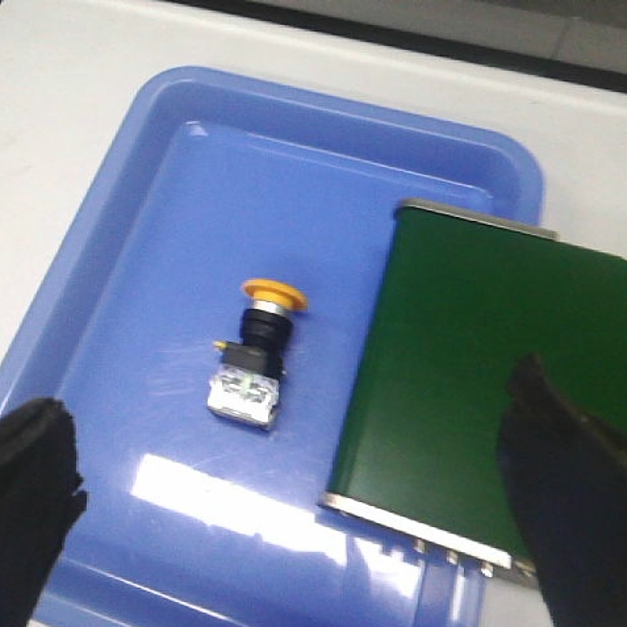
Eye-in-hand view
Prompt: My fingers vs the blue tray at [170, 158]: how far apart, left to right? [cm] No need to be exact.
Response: 7 left

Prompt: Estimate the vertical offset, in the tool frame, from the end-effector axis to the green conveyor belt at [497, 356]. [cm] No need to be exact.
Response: 7 down

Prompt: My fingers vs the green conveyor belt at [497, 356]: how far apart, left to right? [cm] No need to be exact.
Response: 10 right

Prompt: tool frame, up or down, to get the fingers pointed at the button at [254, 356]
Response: down

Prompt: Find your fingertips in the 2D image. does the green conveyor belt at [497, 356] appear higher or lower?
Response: Higher.

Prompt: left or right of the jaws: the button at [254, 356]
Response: left

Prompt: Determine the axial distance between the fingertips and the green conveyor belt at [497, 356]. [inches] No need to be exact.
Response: 7

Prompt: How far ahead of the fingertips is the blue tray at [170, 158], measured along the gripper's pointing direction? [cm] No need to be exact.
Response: 35

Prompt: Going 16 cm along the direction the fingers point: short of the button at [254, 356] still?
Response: Yes.

